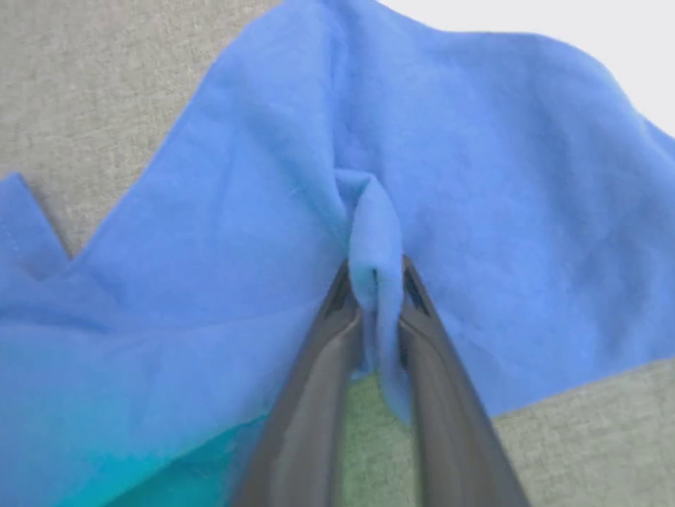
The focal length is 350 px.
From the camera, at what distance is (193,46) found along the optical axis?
0.118 metres

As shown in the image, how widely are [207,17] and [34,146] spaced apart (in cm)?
7.2

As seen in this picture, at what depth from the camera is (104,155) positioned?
0.114 meters

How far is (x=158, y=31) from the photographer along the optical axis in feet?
0.394

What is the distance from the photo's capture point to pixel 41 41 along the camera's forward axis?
4.87 inches

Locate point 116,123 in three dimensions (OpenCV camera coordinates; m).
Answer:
(-0.072, -0.042, 0.115)

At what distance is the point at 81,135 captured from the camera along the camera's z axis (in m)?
0.116

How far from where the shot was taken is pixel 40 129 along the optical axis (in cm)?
11.7

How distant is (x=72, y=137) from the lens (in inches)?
4.56

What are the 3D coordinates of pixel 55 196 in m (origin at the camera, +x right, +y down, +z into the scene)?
(-0.090, -0.018, 0.114)

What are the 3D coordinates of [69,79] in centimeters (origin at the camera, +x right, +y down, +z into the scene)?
(-9.1, -5.9, 11.9)

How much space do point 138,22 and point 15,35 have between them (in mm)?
49

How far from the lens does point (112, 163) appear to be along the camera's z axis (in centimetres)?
11.3

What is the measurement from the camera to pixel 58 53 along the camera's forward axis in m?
0.122
